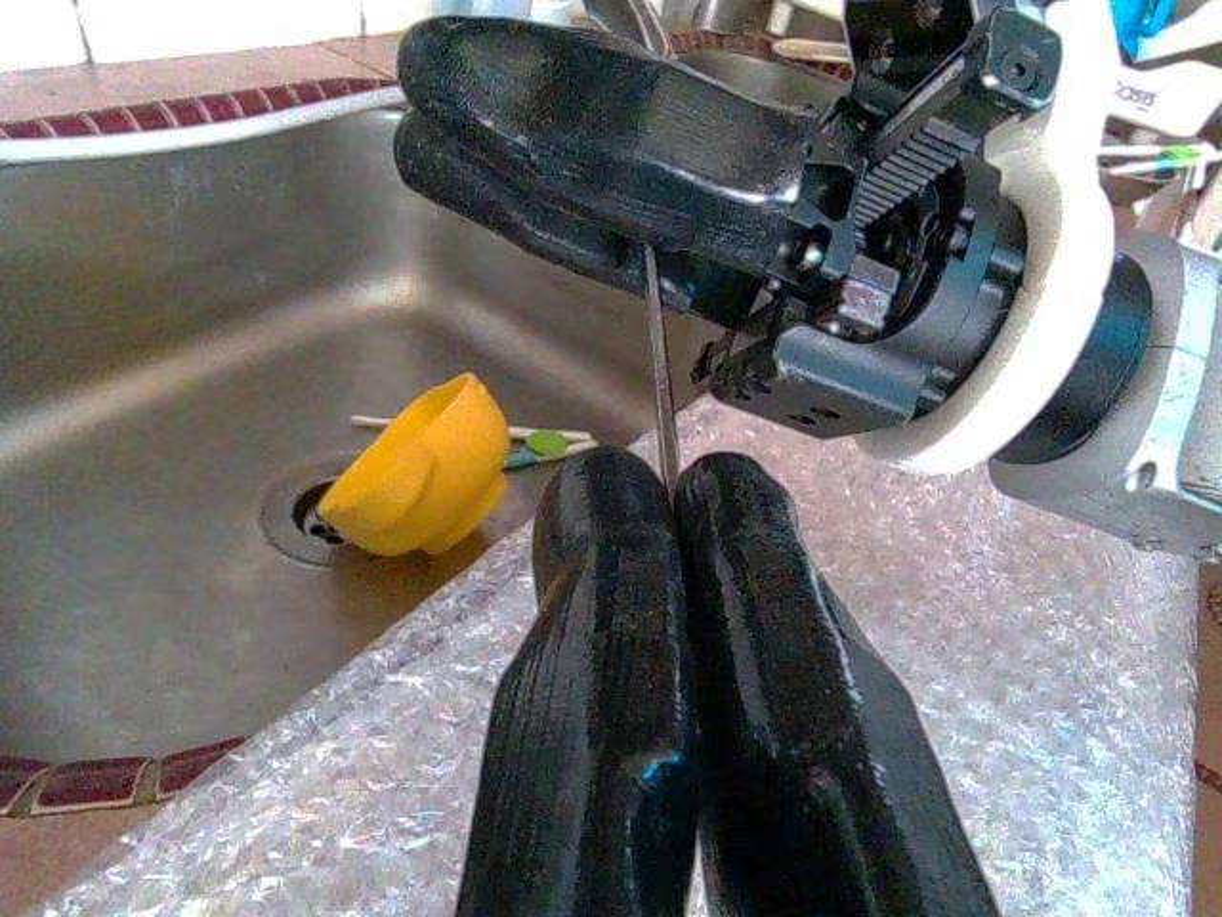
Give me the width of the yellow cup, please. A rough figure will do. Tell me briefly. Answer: The yellow cup: about 101 mm.
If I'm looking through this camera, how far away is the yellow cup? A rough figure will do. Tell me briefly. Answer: Close to 376 mm.
